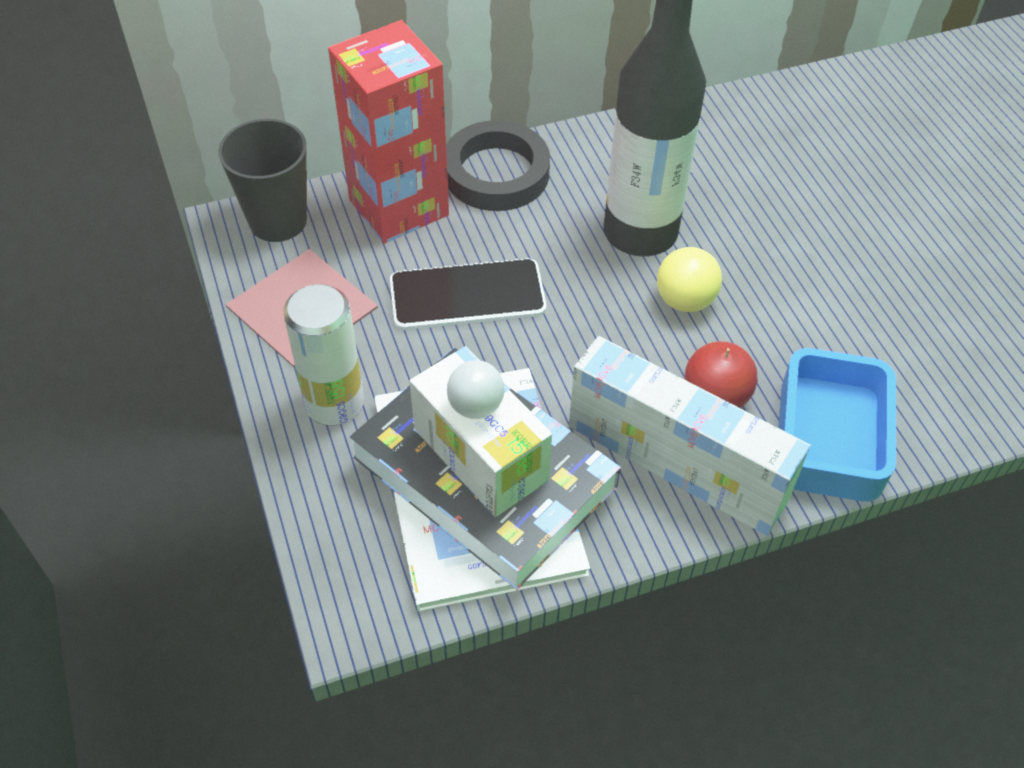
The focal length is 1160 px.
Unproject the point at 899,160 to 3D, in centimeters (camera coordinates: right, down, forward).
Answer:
(41.1, -23.7, 122.7)

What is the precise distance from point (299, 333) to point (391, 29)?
1.036 ft

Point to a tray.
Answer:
(841, 422)

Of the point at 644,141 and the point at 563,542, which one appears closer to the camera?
the point at 563,542

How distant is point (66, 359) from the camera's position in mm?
1872

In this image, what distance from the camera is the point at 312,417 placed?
3.318 feet

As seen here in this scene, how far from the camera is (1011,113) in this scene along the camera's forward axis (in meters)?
1.27

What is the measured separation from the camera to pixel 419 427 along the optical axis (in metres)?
0.95

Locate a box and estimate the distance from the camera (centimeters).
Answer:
[392, 129], 104.0 centimeters

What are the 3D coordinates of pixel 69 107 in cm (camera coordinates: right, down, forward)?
(-85.4, -53.4, 223.3)

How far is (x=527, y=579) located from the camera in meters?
0.92

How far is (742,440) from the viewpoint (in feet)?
2.97

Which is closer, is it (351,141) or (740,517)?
(740,517)

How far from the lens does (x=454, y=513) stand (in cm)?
91.3

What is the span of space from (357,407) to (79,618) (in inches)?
32.01

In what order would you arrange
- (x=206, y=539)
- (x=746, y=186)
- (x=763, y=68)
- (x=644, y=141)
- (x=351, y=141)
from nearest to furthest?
1. (x=644, y=141)
2. (x=351, y=141)
3. (x=746, y=186)
4. (x=763, y=68)
5. (x=206, y=539)

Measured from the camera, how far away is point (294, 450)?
1.00m

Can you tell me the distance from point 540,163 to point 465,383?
1.329ft

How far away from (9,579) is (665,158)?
0.94 meters
